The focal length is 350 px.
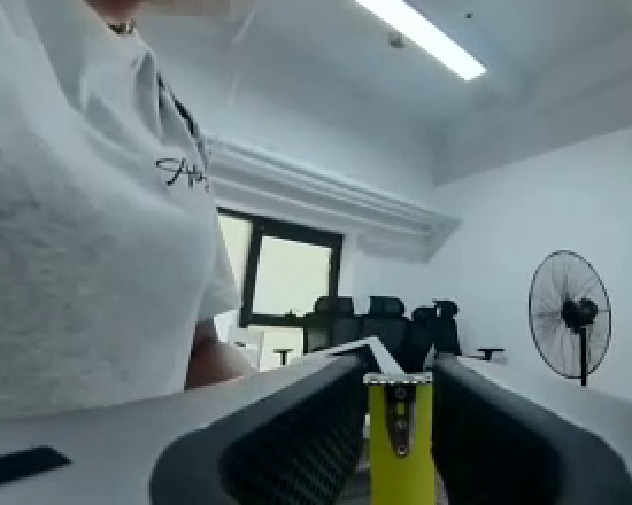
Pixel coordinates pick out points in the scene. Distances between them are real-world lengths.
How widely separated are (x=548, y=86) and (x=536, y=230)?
1456mm

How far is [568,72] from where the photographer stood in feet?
7.79

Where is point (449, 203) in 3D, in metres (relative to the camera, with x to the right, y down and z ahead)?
(1.418, -0.509, 3.522)

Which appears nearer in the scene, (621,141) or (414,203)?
(621,141)

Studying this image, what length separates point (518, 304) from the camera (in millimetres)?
2647

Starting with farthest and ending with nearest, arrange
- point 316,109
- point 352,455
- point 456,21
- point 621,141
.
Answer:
point 316,109 → point 456,21 → point 621,141 → point 352,455

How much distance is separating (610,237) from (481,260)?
1.22m

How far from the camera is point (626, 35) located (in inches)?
73.14

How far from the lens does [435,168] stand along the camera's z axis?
3.77 meters

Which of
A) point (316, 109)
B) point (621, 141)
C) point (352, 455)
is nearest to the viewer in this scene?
point (352, 455)

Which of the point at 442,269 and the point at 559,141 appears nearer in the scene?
the point at 559,141

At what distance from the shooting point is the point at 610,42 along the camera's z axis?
2.00 m

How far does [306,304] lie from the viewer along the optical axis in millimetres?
3457

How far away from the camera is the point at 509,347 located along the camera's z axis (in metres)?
2.67

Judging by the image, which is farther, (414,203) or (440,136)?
(440,136)

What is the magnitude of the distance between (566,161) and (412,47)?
171.6 centimetres

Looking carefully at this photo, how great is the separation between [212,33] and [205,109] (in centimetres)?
71.0

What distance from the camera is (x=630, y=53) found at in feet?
6.02

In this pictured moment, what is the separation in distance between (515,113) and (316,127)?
200.9 cm

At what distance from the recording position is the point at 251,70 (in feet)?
9.21

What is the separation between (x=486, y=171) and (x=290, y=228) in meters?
2.04

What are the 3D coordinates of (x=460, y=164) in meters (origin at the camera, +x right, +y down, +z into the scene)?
(1.548, -0.939, 3.449)

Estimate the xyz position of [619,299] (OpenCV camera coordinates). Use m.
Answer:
(2.092, 0.429, 1.900)
